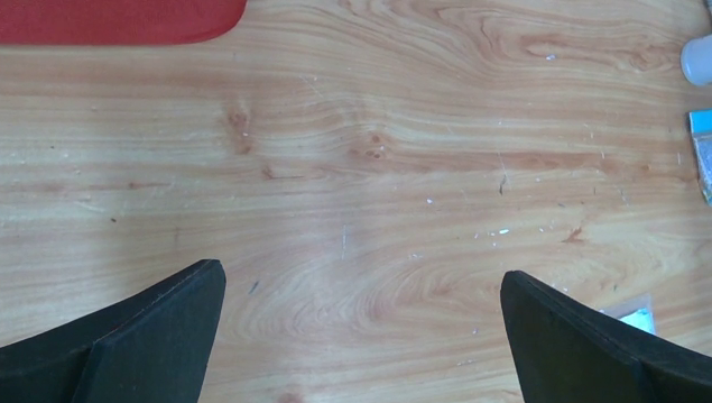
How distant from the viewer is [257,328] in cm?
29.0

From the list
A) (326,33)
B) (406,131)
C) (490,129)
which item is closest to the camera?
(326,33)

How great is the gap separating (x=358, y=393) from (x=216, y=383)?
0.09m

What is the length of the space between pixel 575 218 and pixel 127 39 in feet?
1.15

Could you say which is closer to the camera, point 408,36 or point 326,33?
point 326,33

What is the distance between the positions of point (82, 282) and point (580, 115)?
386mm

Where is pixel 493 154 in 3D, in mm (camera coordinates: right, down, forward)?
(105, -36, 368)

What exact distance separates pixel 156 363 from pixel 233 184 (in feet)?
0.64

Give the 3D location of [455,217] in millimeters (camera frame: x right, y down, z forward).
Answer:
(73, 12, 351)

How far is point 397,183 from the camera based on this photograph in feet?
1.09

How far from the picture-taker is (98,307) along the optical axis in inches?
10.09

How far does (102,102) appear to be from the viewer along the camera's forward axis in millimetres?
263

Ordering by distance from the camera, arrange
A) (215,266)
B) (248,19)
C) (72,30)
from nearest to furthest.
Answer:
(215,266), (72,30), (248,19)

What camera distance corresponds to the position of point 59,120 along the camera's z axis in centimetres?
25.4

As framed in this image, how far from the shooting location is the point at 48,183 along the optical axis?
0.25 meters

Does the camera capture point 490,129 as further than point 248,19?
Yes

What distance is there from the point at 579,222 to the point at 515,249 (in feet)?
0.24

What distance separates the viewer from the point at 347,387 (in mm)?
310

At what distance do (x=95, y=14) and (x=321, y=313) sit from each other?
0.20 m

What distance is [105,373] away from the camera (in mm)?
82

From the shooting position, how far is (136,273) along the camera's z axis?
265 mm

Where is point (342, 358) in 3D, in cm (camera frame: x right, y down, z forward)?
(-0.9, 10.1, 31.0)

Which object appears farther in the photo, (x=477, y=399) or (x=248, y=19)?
(x=477, y=399)
